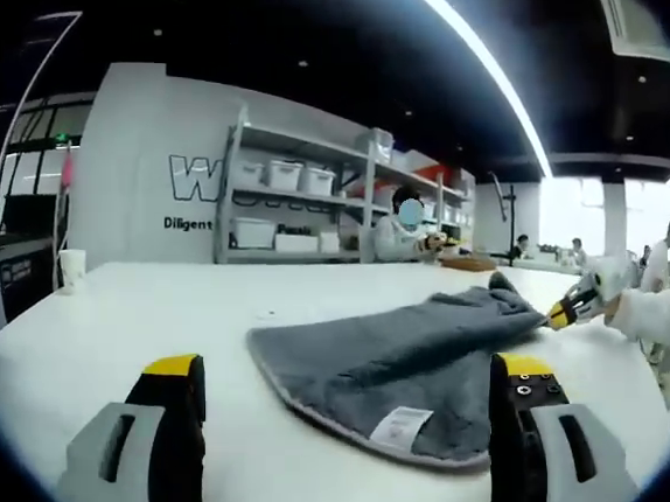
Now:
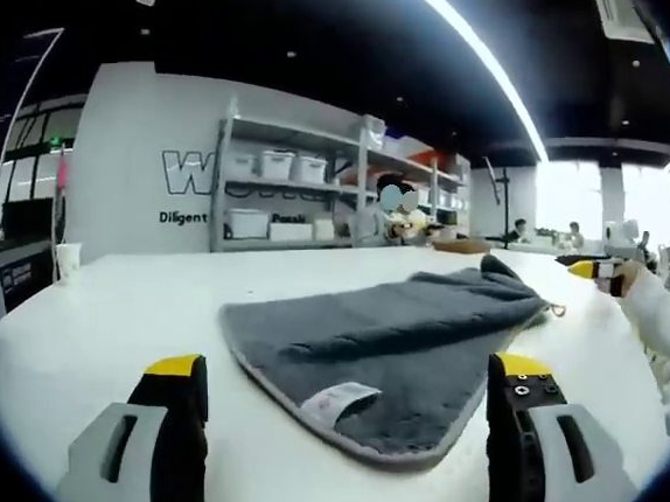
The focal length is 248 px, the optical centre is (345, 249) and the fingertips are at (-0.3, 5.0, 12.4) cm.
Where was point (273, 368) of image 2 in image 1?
[320, 401]
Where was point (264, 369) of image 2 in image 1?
[311, 403]
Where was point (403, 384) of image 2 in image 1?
[431, 401]
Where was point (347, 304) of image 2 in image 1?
[374, 327]
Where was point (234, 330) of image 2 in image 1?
[266, 358]
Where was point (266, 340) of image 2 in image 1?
[303, 368]
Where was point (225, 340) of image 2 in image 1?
[257, 367]
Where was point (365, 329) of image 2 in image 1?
[394, 352]
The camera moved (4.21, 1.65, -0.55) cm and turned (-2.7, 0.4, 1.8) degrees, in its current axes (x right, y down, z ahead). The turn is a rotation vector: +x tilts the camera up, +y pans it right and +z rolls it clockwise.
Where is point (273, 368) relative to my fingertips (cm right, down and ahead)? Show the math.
Match in image 1: (320, 401)
Lens distortion: too large to triangulate
Depth ≈ 18.3 cm
Right of the camera ≈ -5.9 cm
Down from the camera ≈ 9.9 cm
From the fingertips = (right, down, depth) - fingertips = (-5.9, 9.9, 18.3) - (-0.3, 5.0, 12.4) = (-5.6, 4.9, 5.9) cm
Between the fingers? no
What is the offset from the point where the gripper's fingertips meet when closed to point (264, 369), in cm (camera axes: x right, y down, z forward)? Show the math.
Match in image 1: (311, 403)
Lens distortion: too large to triangulate
Depth ≈ 17.9 cm
Right of the camera ≈ -6.6 cm
Down from the camera ≈ 9.9 cm
From the fingertips = (right, down, depth) - fingertips = (-6.6, 9.9, 17.9) - (-0.3, 5.0, 12.4) = (-6.3, 4.9, 5.5) cm
Between the fingers? no
